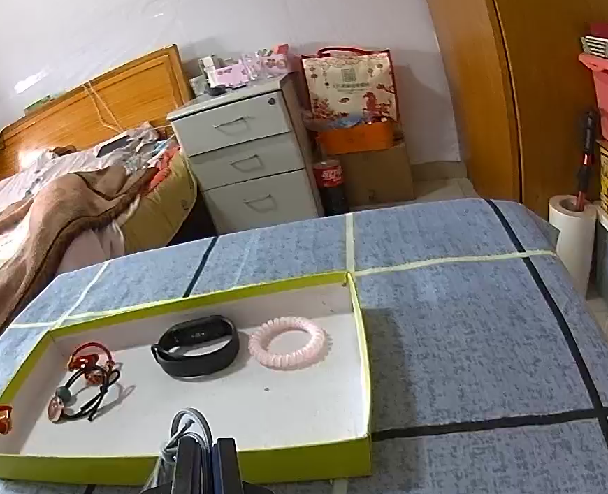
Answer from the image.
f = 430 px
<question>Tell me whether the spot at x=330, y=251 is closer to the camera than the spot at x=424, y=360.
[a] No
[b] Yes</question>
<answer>[a] No</answer>
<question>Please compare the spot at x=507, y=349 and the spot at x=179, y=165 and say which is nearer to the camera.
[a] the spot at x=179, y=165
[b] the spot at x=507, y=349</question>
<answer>[b] the spot at x=507, y=349</answer>
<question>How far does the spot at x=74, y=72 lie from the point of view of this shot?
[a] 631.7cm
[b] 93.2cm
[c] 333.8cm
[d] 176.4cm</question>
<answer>[d] 176.4cm</answer>
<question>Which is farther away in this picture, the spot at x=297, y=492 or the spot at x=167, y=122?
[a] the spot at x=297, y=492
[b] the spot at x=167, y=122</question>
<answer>[b] the spot at x=167, y=122</answer>
